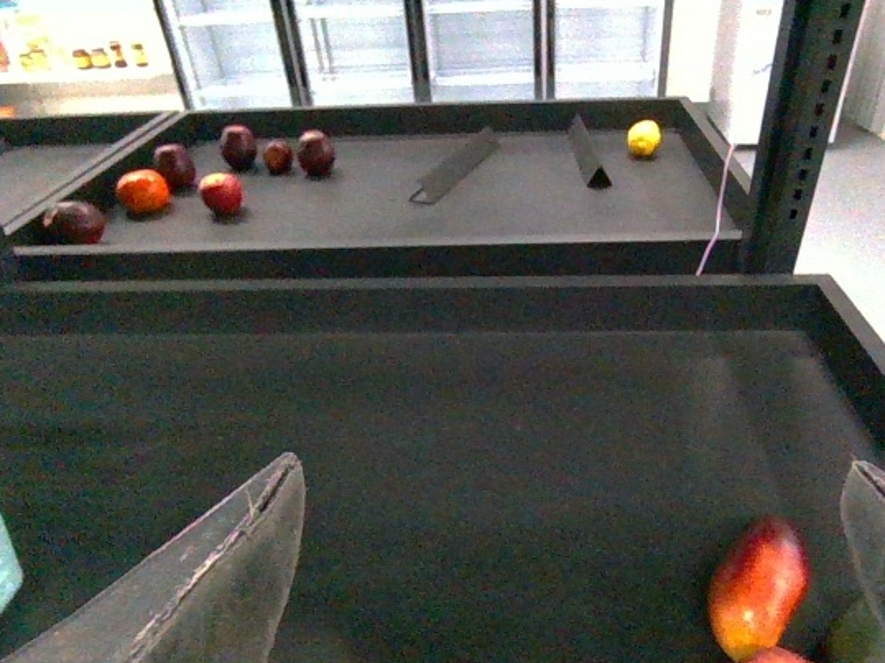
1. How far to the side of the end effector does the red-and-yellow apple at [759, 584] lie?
16.6 centimeters right
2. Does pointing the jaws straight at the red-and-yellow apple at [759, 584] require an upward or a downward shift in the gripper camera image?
Down
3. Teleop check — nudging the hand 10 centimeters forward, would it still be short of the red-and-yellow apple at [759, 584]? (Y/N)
Y
